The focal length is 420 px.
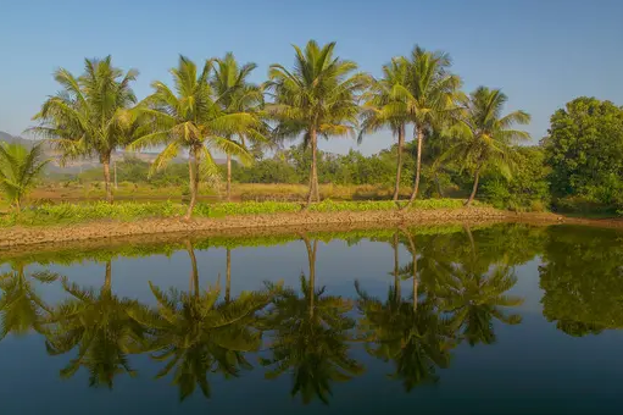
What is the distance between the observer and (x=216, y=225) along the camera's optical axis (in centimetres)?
2129

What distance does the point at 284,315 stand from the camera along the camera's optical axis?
30.4 ft

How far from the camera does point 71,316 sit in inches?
351

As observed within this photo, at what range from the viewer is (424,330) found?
8.56 m

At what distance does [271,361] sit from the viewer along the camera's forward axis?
7.13 metres

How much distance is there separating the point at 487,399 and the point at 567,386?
1.52 metres

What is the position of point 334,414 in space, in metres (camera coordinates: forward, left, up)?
(5.68, -0.31, -2.81)

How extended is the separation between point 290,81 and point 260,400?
19214 mm

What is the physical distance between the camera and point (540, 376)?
22.6 ft

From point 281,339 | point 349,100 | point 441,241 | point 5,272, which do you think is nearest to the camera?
point 281,339

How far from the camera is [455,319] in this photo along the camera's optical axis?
9274mm

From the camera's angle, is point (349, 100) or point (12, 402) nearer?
point (12, 402)

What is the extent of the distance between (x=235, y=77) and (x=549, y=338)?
812 inches

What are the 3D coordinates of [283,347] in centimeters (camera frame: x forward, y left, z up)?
(765, 52, -256)

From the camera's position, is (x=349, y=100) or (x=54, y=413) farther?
(x=349, y=100)

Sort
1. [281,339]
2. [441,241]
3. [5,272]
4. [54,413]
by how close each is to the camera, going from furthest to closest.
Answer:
[441,241] → [5,272] → [281,339] → [54,413]

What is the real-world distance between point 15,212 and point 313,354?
16312 millimetres

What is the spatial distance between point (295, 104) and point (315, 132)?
2213 mm

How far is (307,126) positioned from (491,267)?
48.5 ft

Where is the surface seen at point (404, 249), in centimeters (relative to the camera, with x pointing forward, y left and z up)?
(1731, -379, -173)

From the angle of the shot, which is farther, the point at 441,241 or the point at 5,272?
the point at 441,241

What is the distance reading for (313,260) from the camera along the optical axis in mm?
14968

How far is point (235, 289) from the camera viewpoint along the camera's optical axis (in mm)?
11155
